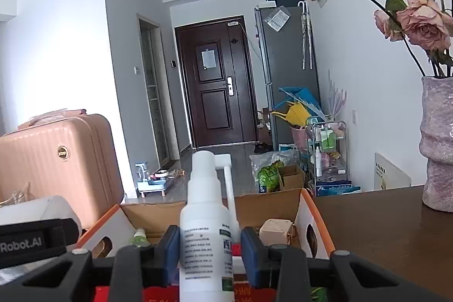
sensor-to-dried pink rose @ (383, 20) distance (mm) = 412
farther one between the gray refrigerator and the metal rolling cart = gray refrigerator
